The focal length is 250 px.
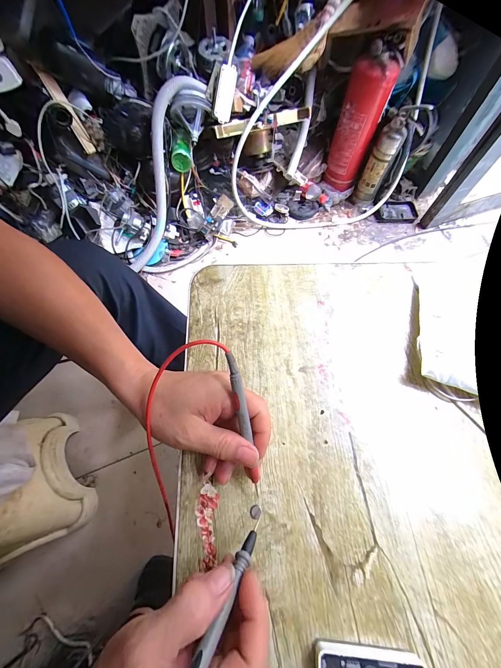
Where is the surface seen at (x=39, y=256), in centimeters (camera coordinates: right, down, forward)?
(-21.8, -8.0, 26.0)

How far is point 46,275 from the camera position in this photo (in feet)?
0.822

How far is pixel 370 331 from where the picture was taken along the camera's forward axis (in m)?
0.351

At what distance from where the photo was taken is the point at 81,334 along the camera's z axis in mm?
240

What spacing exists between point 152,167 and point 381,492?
3.578 feet

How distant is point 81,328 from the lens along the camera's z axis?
0.789 ft

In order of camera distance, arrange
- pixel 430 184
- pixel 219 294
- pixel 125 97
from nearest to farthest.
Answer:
pixel 219 294
pixel 125 97
pixel 430 184

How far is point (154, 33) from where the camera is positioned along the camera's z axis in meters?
0.723

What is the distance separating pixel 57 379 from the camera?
2.495 feet

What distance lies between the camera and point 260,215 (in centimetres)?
107.8

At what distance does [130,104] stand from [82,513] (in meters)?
1.170

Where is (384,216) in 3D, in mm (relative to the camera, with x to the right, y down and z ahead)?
(582, -512, 1096)

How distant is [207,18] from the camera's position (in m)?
0.773

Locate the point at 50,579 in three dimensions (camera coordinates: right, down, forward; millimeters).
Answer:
(-462, 567, 582)

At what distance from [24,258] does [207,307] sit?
19.7 centimetres

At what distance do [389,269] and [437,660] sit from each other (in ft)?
1.384

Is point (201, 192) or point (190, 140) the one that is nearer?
point (190, 140)

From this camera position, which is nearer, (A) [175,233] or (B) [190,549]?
(B) [190,549]

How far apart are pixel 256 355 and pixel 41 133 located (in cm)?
101.7

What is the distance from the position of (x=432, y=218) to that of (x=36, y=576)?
5.568 feet

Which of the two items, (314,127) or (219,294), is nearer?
(219,294)

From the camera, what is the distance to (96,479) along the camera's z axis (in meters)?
0.662

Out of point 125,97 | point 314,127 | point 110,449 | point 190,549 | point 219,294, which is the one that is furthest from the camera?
point 314,127
